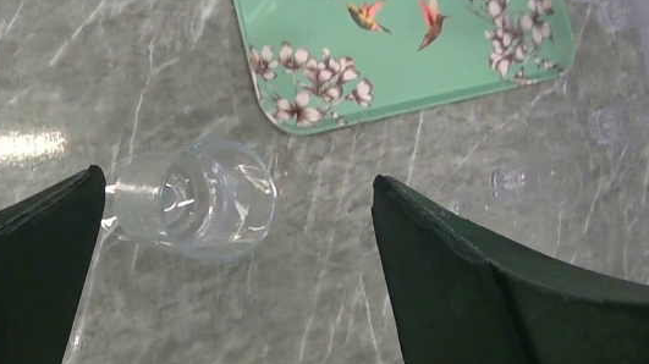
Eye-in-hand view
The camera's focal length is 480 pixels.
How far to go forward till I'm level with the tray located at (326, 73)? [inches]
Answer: 10.6 inches along the approach axis.
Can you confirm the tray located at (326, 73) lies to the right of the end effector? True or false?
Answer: true
